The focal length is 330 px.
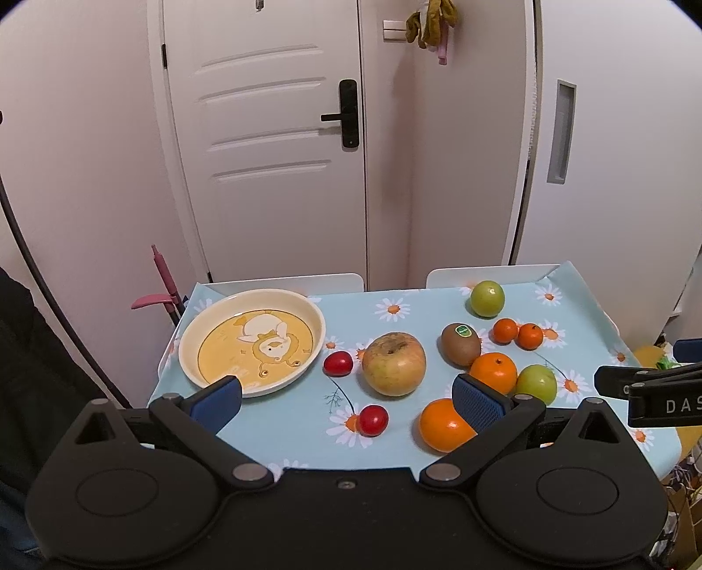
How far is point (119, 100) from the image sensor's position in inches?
28.94

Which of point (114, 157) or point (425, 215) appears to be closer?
point (114, 157)

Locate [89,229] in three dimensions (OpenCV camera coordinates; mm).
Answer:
(-732, -211, 699)

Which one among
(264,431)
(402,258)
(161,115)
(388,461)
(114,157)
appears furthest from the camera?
(402,258)

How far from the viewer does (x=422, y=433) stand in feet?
0.971

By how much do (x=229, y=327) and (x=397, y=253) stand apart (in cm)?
112.7

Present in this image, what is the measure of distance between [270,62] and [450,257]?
0.961 m

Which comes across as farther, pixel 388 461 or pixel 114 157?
pixel 114 157

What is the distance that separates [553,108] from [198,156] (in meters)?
1.244

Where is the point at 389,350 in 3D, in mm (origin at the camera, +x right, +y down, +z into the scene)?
(47, 51, 352)

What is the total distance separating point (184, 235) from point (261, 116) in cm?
63.2

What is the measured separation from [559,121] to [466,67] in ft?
0.917

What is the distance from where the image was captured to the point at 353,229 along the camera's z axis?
1.395 meters

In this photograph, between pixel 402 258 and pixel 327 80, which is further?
pixel 402 258

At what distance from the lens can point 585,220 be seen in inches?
21.09

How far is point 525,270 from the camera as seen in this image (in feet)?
1.700

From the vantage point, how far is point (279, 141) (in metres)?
1.147

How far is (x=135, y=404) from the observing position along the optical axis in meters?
0.892

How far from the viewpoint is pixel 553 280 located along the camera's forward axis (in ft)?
1.675

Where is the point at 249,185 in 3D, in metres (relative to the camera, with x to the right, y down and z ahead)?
(-0.401, -0.488, 1.244)

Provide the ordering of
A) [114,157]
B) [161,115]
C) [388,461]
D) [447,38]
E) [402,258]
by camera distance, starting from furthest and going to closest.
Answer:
[402,258] > [161,115] > [114,157] > [447,38] > [388,461]

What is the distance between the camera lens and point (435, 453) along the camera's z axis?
0.304m

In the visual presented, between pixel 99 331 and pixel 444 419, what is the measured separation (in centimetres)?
93.0
